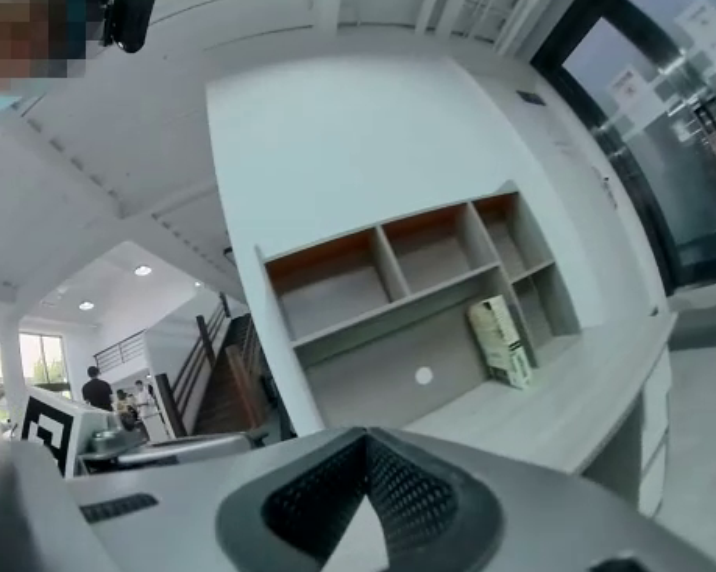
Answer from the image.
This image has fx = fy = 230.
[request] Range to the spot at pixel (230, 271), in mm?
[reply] Its depth is about 3728 millimetres.
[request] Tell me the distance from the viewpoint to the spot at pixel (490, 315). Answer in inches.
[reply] The spot at pixel (490, 315) sits about 21.3 inches away.
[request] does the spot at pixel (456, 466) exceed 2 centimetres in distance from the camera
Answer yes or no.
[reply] Yes
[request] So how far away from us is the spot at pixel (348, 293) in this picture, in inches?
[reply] Somewhere near 26.3 inches.
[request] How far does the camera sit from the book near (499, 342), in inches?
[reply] The book near (499, 342) sits about 20.9 inches away.
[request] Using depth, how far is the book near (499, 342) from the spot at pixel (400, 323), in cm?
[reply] That's roughly 27.5 centimetres.
